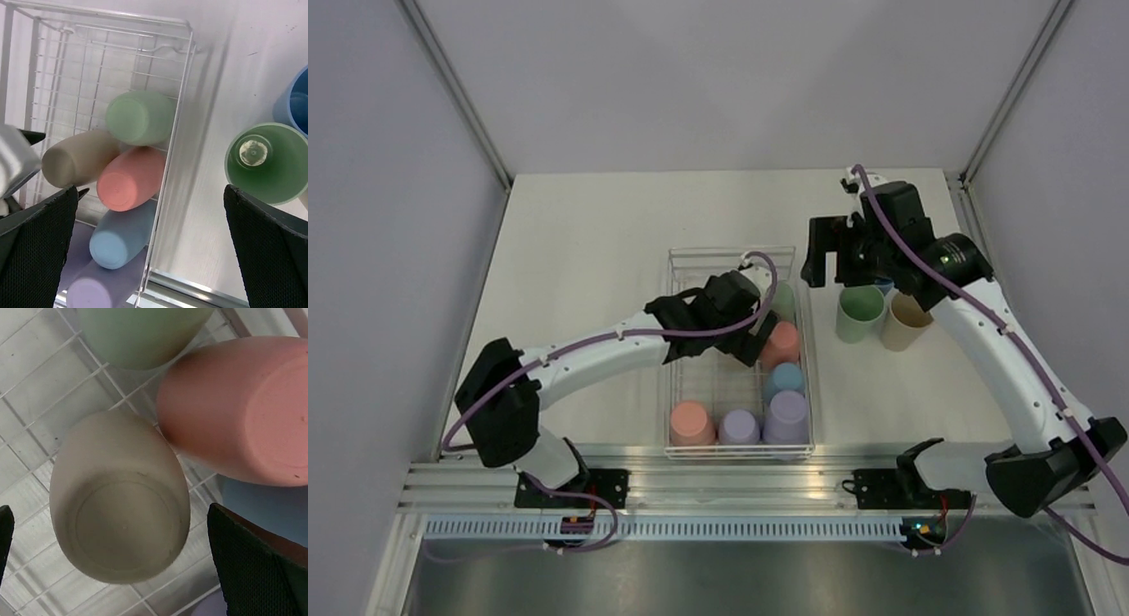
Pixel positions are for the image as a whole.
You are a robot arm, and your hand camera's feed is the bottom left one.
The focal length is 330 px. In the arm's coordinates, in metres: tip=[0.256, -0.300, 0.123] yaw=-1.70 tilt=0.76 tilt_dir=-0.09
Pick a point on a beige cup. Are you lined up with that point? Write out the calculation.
Beige cup: at (120, 500)
Where the gripper would land if lowered vertically: (107, 511)
Gap right in the picture ≈ 0.007 m
Gap up in the picture ≈ 0.011 m
Picture right, in the arm's axes = (cos(yaw), sin(yaw)) = (cos(-1.70), sin(-1.70)) = (-0.129, -0.992)
Picture up, in the arm's axes = (-sin(yaw), cos(yaw)) = (0.992, -0.129)
Move = gap right × picture right + gap up × picture up = 0.007 × (-0.129, -0.992) + 0.011 × (0.992, -0.129) = (0.010, -0.008) m
Goal = tip + move = (0.256, -0.300) + (0.010, -0.008) = (0.266, -0.308) m
Distance to move = √(0.010² + (-0.008)²) = 0.013 m
Lined up (within 0.02 m)? 0.013 < 0.02, so yes
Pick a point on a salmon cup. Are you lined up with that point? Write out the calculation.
Salmon cup: at (273, 407)
Where the gripper would land if lowered vertically: (107, 511)
Gap right in the picture ≈ 0.061 m
Gap up in the picture ≈ 0.045 m
Picture right, in the arm's axes = (cos(yaw), sin(yaw)) = (cos(-1.70), sin(-1.70)) = (-0.129, -0.992)
Picture up, in the arm's axes = (-sin(yaw), cos(yaw)) = (0.992, -0.129)
Move = gap right × picture right + gap up × picture up = 0.061 × (-0.129, -0.992) + 0.045 × (0.992, -0.129) = (0.037, -0.066) m
Goal = tip + move = (0.256, -0.300) + (0.037, -0.066) = (0.293, -0.366) m
Distance to move = √(0.037² + (-0.066)²) = 0.076 m
Lined up (within 0.02 m)? 0.076 ≥ 0.02, so no
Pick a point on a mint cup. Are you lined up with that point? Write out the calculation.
Mint cup: at (148, 310)
Where the gripper would land if lowered vertically: (107, 511)
Gap right in the picture ≈ 0.016 m
Gap up in the picture ≈ 0.080 m
Picture right, in the arm's axes = (cos(yaw), sin(yaw)) = (cos(-1.70), sin(-1.70)) = (-0.129, -0.992)
Picture up, in the arm's axes = (-sin(yaw), cos(yaw)) = (0.992, -0.129)
Move = gap right × picture right + gap up × picture up = 0.016 × (-0.129, -0.992) + 0.080 × (0.992, -0.129) = (0.077, -0.026) m
Goal = tip + move = (0.256, -0.300) + (0.077, -0.026) = (0.333, -0.326) m
Distance to move = √(0.077² + (-0.026)²) = 0.081 m
Lined up (within 0.02 m)? 0.081 ≥ 0.02, so no
